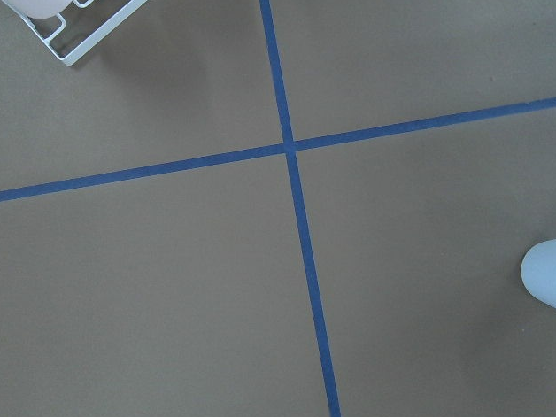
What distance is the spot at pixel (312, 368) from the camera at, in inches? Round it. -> 15 in from the camera.
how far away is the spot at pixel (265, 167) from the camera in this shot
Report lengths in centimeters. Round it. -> The depth is 40 cm.
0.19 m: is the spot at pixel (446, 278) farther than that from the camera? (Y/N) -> Y
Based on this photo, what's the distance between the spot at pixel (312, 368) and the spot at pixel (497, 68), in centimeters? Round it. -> roughly 34 cm
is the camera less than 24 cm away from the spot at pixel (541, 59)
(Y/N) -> N
